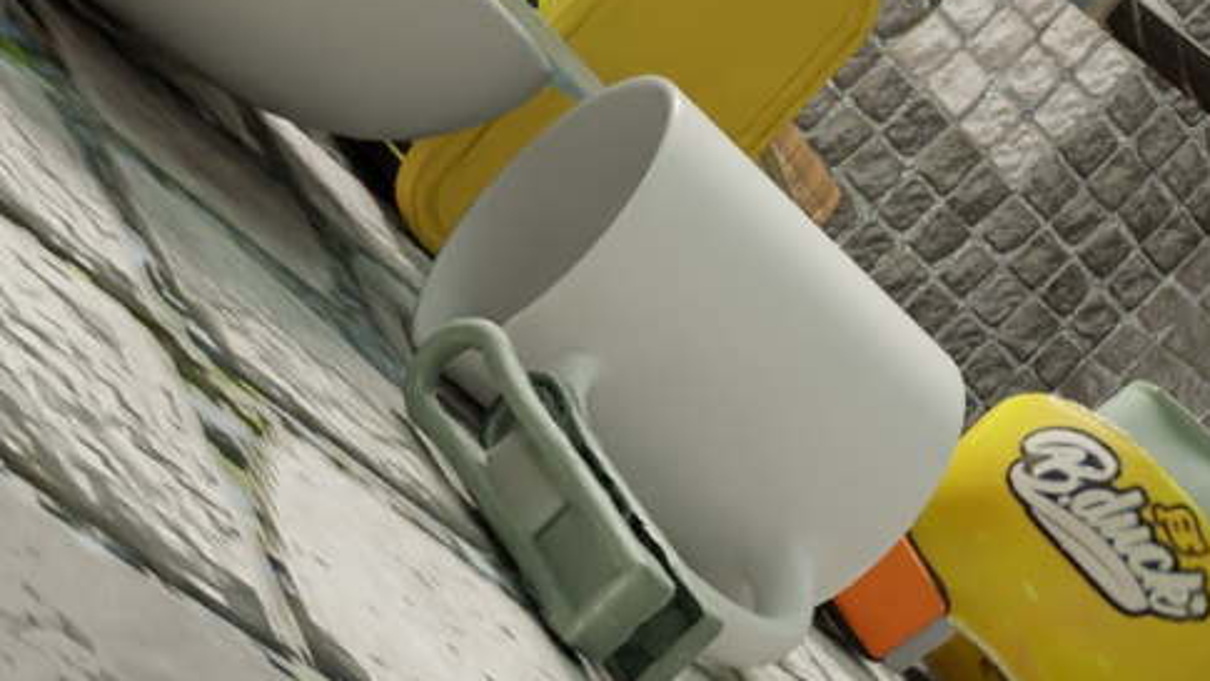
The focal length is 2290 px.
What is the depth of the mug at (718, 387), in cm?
45.8
